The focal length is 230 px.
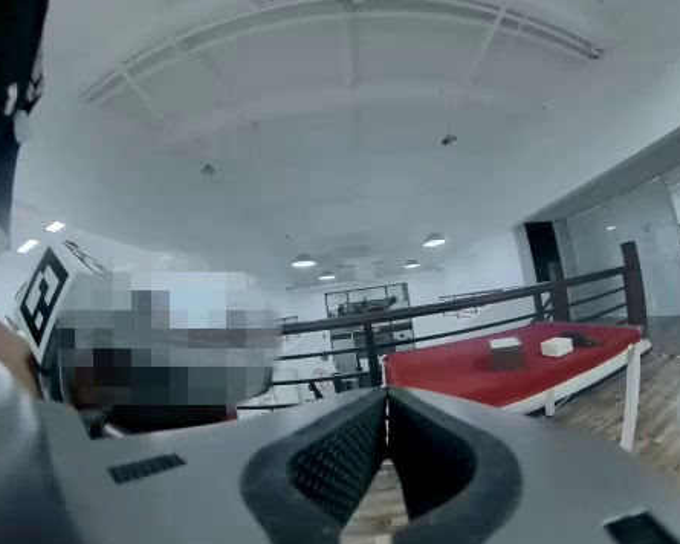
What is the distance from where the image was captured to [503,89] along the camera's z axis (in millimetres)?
2139

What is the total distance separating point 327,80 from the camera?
2.35 metres

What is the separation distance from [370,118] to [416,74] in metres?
0.90

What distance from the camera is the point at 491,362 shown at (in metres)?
0.82

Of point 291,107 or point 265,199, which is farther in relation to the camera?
point 265,199

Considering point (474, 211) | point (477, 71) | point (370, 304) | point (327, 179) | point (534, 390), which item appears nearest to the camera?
point (534, 390)

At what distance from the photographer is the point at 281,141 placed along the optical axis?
3.27m

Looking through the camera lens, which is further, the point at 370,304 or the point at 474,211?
the point at 370,304

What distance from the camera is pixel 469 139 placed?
3.20 metres

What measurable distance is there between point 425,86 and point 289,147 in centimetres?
217.3

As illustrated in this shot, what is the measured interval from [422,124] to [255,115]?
2.40 meters

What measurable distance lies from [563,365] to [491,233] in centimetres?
454.4

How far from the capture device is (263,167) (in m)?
3.74

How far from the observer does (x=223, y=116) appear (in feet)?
8.82

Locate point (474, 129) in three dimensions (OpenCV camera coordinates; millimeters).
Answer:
(2101, -2382, 2968)

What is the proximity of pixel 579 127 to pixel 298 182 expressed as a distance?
4525 millimetres

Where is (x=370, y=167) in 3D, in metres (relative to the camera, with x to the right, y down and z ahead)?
(0.509, -1.907, 3.931)

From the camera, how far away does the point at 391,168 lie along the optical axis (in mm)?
3980

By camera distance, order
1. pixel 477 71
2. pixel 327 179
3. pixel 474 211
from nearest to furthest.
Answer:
pixel 477 71
pixel 327 179
pixel 474 211

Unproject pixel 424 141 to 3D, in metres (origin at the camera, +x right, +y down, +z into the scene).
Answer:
(1.320, -2.190, 3.319)

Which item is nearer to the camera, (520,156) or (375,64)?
(375,64)

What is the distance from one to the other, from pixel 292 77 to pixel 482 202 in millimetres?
4372

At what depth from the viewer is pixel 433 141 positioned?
3300 mm
